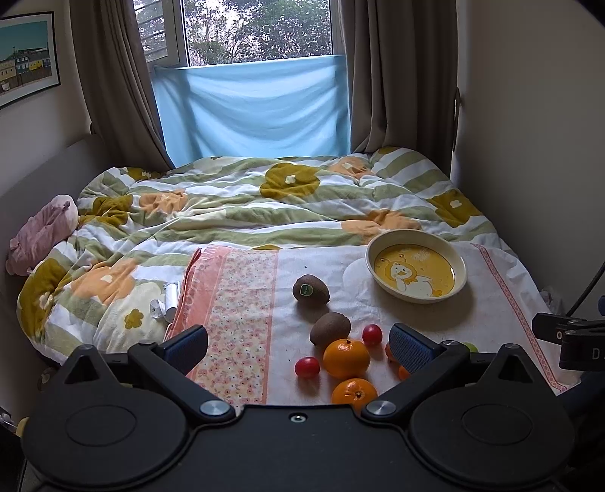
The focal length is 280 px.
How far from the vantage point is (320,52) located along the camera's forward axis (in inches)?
50.52

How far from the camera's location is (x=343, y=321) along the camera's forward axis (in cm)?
40.2

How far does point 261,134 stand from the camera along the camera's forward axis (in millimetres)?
1568

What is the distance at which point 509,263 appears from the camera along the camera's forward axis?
1.595 feet

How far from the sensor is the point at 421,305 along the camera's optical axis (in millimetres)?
451

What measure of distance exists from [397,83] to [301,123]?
634mm

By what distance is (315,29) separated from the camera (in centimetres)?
119.2

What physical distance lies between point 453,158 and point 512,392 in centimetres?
170.1

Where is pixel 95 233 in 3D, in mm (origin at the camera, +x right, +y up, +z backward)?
(-804, 117, -910)

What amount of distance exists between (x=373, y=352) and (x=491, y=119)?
1.261m

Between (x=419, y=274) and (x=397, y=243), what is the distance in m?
0.092

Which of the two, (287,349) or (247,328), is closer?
(287,349)

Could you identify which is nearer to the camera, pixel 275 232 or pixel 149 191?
pixel 275 232

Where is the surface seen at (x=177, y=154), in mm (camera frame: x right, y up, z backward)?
(-784, 700, -1618)

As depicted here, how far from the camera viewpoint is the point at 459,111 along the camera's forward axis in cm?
121.0

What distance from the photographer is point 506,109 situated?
83.3 cm

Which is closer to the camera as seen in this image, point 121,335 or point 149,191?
point 121,335
